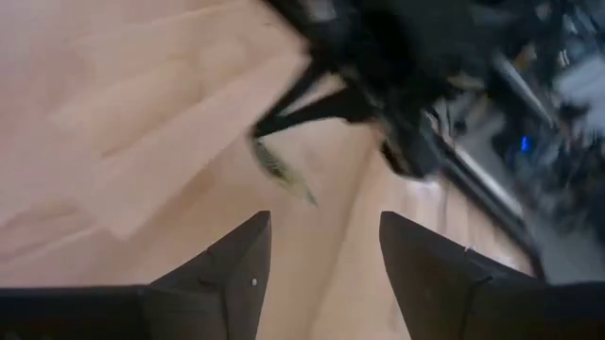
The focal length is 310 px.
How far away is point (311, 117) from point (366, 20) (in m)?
0.07

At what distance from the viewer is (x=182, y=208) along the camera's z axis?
0.21 m

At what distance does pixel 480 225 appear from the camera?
510 mm

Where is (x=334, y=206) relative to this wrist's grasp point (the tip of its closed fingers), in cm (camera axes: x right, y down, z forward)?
(2.4, 1.7, 20.2)

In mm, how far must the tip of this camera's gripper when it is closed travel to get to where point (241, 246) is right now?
42

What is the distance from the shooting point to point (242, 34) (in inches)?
15.24

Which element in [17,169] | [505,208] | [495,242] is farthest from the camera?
[505,208]

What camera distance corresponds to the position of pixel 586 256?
362.6 centimetres

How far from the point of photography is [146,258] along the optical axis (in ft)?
0.60

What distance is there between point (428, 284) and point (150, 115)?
0.23m

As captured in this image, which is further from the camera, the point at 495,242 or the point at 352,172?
the point at 495,242

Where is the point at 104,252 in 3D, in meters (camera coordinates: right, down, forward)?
(-0.110, 0.046, 0.172)

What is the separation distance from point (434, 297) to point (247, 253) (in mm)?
46

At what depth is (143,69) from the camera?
0.853 feet

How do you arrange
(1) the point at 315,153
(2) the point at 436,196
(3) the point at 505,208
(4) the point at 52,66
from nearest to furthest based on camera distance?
(4) the point at 52,66, (1) the point at 315,153, (2) the point at 436,196, (3) the point at 505,208

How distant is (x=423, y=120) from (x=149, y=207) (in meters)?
0.19

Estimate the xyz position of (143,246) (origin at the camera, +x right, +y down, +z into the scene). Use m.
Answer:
(-0.095, 0.046, 0.186)

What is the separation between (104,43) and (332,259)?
264 mm

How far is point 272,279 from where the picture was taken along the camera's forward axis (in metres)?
0.23

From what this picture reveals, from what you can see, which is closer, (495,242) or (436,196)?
(436,196)

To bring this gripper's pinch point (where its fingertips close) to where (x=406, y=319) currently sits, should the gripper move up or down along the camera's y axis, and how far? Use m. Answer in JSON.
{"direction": "down", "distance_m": 0.024}

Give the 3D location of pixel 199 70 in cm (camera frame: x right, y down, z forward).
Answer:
(-9.9, -10.0, 30.3)

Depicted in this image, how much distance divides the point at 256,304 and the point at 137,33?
0.29 m

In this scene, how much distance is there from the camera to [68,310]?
0.04m

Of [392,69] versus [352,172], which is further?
[352,172]

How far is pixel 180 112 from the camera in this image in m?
0.26

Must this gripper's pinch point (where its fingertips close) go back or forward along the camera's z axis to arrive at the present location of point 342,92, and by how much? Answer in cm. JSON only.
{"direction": "forward", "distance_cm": 9.3}
